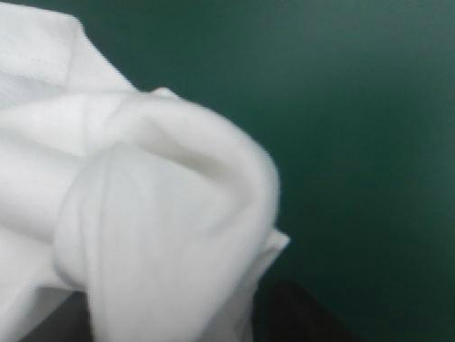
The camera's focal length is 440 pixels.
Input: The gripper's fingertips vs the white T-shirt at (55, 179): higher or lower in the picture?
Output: lower
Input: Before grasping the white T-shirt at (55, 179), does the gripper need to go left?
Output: yes
